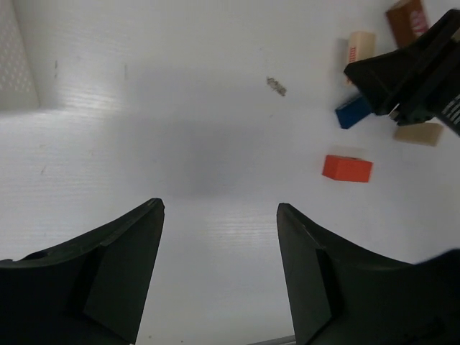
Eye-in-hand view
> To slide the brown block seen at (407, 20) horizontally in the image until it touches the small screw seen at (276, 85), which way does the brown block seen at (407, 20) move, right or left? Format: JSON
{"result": "left"}
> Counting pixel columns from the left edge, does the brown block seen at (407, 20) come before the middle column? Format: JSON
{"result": "no"}
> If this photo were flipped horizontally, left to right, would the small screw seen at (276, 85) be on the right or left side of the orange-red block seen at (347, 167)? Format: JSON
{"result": "right"}
